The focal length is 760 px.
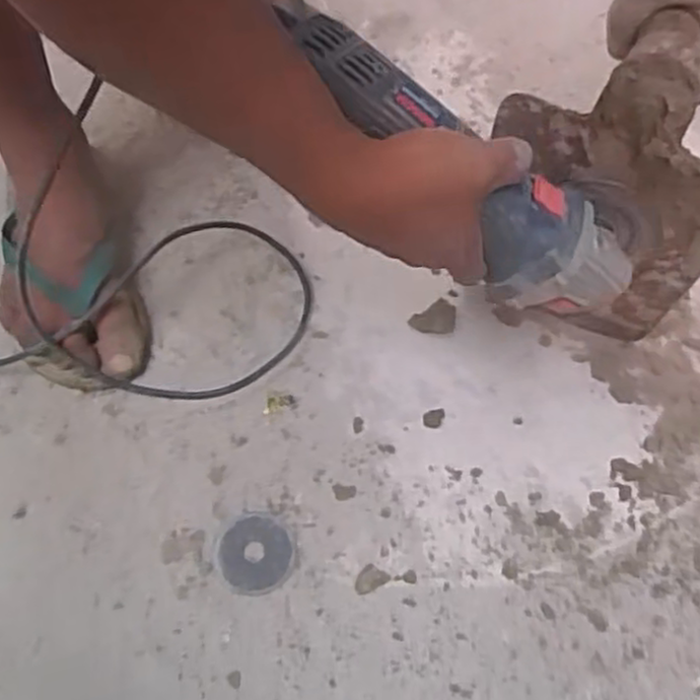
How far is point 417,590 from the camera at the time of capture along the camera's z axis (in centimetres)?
55.4

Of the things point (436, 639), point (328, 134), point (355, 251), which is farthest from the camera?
point (355, 251)

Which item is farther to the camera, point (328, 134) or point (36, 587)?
point (36, 587)

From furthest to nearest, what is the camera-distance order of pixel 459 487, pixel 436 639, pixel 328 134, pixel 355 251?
pixel 355 251 > pixel 459 487 > pixel 436 639 > pixel 328 134

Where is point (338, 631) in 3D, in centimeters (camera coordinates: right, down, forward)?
(-0.8, 20.5, 54.1)

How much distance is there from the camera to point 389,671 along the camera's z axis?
1.732ft

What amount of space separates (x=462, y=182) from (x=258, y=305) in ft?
0.95

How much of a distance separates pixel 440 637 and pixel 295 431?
7.64 inches

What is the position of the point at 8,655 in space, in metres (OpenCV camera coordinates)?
(-0.243, 0.218, 0.534)

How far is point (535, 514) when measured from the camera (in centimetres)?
58.3

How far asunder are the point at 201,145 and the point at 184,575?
0.41m

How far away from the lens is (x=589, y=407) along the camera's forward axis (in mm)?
625

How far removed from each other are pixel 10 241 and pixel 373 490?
374mm

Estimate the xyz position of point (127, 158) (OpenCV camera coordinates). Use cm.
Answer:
(-21.6, -18.4, 74.5)

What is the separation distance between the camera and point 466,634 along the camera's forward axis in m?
0.54

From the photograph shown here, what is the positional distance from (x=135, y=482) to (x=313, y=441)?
0.472 ft

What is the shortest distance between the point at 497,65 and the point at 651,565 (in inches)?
21.17

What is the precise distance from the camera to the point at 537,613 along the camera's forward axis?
547 millimetres

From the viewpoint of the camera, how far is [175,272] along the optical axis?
688mm

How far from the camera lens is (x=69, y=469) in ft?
1.98

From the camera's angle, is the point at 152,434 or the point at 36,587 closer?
the point at 36,587

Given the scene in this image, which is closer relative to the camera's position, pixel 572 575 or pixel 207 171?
pixel 572 575

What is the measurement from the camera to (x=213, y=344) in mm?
653
